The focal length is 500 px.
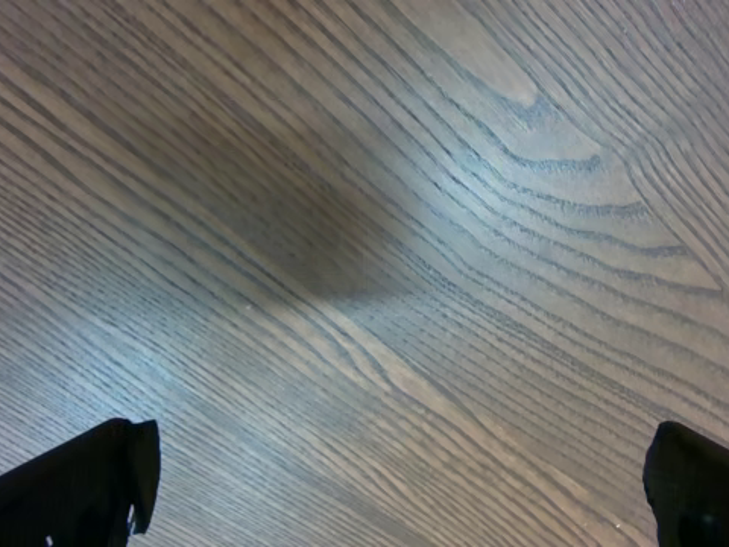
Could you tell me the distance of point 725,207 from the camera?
0.215 metres

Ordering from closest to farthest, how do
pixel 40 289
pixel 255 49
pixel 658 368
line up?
pixel 255 49, pixel 40 289, pixel 658 368

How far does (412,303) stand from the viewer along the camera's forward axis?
0.217m

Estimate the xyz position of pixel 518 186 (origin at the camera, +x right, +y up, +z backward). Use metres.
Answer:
(0.065, 0.037, -0.205)

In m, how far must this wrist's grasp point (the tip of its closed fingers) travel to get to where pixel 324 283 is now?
0.122

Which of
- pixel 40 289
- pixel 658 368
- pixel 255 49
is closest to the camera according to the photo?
pixel 255 49

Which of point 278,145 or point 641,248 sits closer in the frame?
point 278,145

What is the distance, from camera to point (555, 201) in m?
0.208

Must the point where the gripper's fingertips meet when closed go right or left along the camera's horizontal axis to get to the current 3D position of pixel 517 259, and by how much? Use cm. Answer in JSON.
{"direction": "right", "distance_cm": 6.4}

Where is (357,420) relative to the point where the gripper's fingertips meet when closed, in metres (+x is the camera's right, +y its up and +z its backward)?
(-0.006, -0.035, -0.138)

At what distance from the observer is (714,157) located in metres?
0.208

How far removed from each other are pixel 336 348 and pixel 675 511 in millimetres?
156

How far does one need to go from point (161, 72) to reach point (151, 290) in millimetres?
86

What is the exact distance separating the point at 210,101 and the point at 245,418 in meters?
0.138

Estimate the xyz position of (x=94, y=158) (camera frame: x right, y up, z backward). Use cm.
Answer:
(-10.2, 4.4, -19.0)

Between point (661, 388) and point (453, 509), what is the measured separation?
0.122 m

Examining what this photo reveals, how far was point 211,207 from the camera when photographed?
0.652ft

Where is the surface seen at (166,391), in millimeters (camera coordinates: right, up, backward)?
(-88, -52, -221)

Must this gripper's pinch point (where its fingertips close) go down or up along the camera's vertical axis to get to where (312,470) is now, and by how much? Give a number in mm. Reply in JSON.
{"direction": "down", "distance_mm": 61}

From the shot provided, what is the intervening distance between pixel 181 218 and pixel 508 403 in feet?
0.557

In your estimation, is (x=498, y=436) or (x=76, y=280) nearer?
(x=76, y=280)

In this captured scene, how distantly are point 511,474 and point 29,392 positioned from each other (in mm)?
228

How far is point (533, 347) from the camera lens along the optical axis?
22.8 centimetres

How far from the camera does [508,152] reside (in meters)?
0.201

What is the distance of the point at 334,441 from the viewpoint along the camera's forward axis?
23.5cm

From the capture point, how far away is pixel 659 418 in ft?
0.807

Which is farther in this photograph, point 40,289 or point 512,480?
point 512,480
